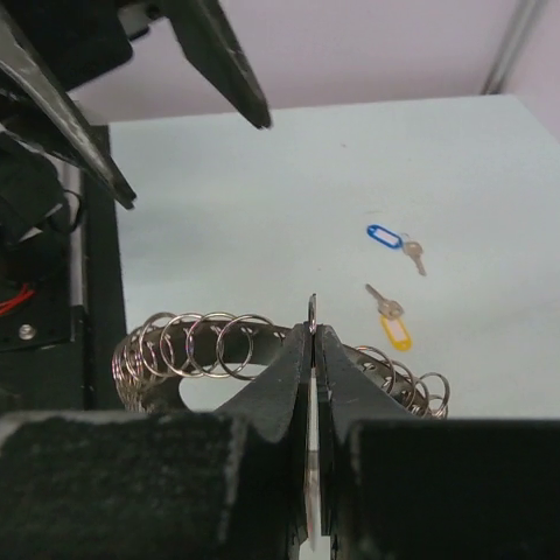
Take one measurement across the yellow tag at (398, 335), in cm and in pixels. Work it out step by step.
True size ~ 3.8 cm
Opposite edges: (390, 319), (406, 351)
Apparent size = sqrt((406 - 390)**2 + (351 - 319)**2) = 36 px
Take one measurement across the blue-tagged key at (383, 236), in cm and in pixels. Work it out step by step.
True size ~ 4.7 cm
Opposite edges: (368, 228), (401, 245)
Apparent size = sqrt((401 - 368)**2 + (245 - 228)**2) = 37 px
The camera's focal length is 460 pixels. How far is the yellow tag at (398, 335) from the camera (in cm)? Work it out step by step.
Depth = focal length * true size / apparent size = 460 * 3.8 / 36 = 48.6 cm
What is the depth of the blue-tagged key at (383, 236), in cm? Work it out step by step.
Depth = focal length * true size / apparent size = 460 * 4.7 / 37 = 58.4 cm
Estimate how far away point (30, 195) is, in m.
0.389
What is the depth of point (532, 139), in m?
0.754
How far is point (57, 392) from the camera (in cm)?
40.8
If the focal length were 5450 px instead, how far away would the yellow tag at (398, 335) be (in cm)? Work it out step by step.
Depth = focal length * true size / apparent size = 5450 * 3.8 / 36 = 575.3 cm
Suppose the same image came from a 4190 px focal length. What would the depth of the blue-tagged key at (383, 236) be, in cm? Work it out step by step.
Depth = focal length * true size / apparent size = 4190 * 4.7 / 37 = 532.2 cm
